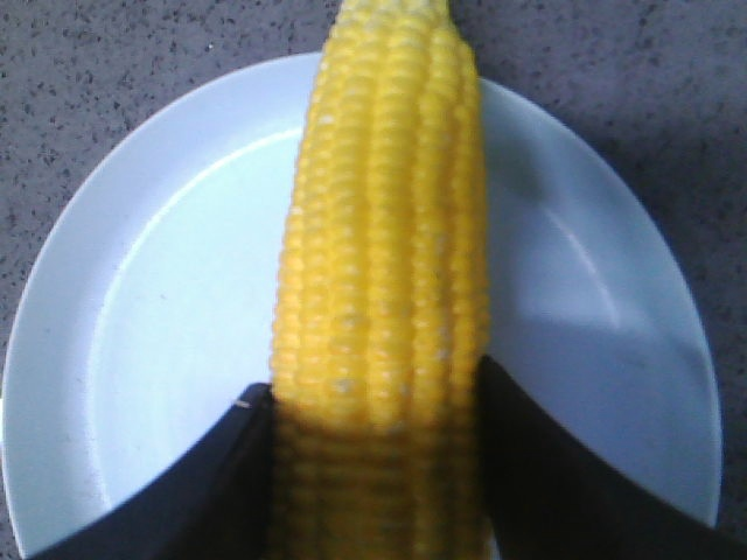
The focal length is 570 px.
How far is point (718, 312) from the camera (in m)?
0.139
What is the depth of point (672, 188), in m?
0.146
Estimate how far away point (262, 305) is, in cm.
16.8
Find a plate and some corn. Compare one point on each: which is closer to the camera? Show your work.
Plate: at (141, 329), depth ~ 17.7 cm
Corn: at (379, 329), depth ~ 10.4 cm
Compare the depths: 10.4 < 17.7
Closer: corn
